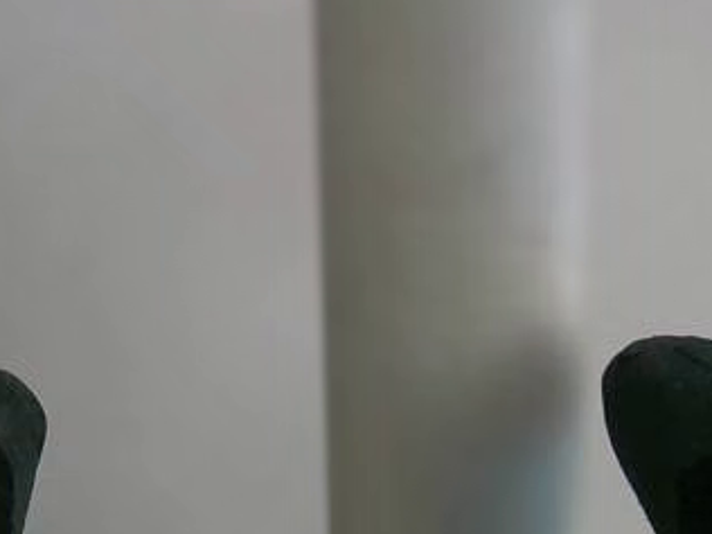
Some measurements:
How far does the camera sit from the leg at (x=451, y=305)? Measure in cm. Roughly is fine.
10
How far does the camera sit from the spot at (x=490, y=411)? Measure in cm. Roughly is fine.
11
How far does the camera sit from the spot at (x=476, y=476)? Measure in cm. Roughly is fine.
11
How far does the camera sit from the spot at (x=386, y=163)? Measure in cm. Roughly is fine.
10
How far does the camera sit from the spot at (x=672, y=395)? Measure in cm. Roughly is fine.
9
